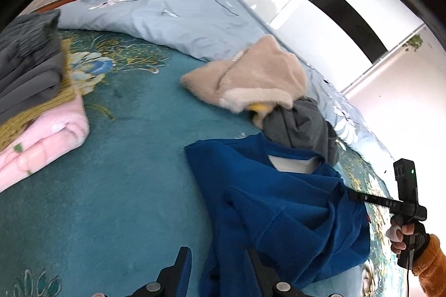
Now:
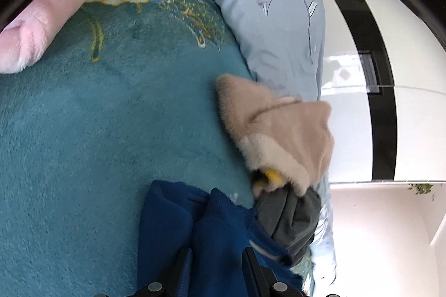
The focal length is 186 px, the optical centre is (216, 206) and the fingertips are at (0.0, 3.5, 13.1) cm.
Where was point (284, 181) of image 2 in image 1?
[269, 106]
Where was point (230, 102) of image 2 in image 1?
[198, 88]
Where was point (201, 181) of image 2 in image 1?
[212, 136]
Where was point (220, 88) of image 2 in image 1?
[186, 85]
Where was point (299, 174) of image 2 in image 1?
[276, 95]
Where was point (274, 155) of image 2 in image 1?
[245, 95]
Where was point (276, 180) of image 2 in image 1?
[262, 109]
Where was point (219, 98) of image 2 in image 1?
[190, 91]
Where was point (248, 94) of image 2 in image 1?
[205, 75]
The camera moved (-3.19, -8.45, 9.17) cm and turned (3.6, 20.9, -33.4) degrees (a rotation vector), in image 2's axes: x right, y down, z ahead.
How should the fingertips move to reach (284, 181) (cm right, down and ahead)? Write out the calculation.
Match in image 1: (269, 106)
Lens distortion: too large to triangulate
Depth by eye ≈ 26.8 cm
Right of the camera ≈ 10.3 cm
Down from the camera ≈ -3.7 cm
Offset = (right, down, depth) - fingertips = (10.3, -3.7, 26.8) - (0.0, 3.5, 13.1) = (10.3, -7.2, 13.7) cm
Between the fingers? no
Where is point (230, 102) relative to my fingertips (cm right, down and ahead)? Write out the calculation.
Match in image 1: (198, 88)
Lens distortion: too large to triangulate
Depth by eye ≈ 20.2 cm
Right of the camera ≈ 1.8 cm
Down from the camera ≈ -12.8 cm
Offset = (right, down, depth) - fingertips = (1.8, -12.8, 20.2) - (0.0, 3.5, 13.1) = (1.8, -16.3, 7.1) cm
Between the fingers? no
